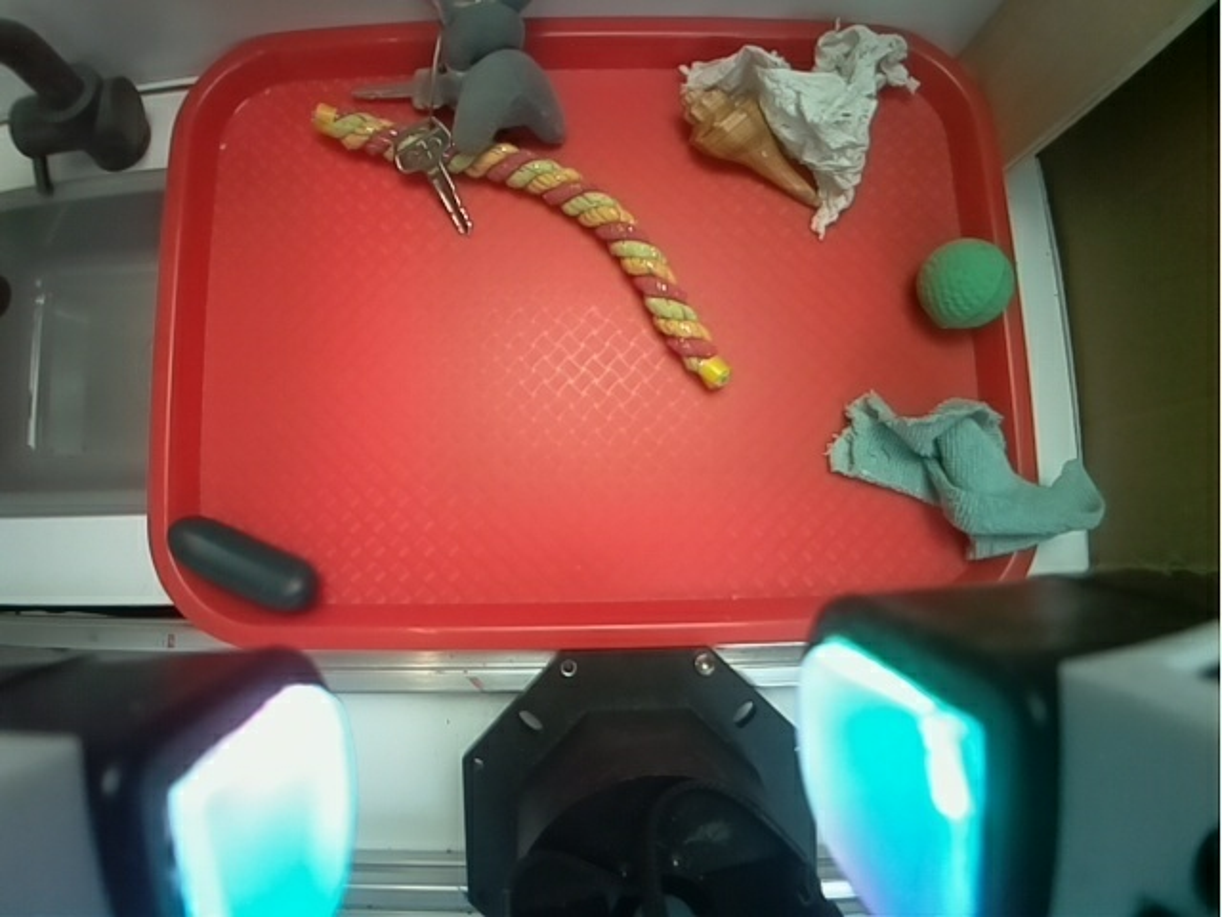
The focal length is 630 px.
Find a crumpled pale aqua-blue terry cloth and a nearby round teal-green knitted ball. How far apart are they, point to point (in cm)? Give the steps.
Crumpled pale aqua-blue terry cloth: pixel (965, 474), depth ≈ 27.6 cm
Nearby round teal-green knitted ball: pixel (965, 283), depth ≈ 27.3 cm
Gap in the image plane ≈ 8.6 cm
Depth gap = 27.6 - 27.3 = 0.3 cm
Total distance = √(gap in the image plane² + depth gap²) = √(8.6² + 0.3²) = 8.6 cm
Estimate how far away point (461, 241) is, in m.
0.306
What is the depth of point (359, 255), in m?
0.305
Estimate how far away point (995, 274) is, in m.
0.270
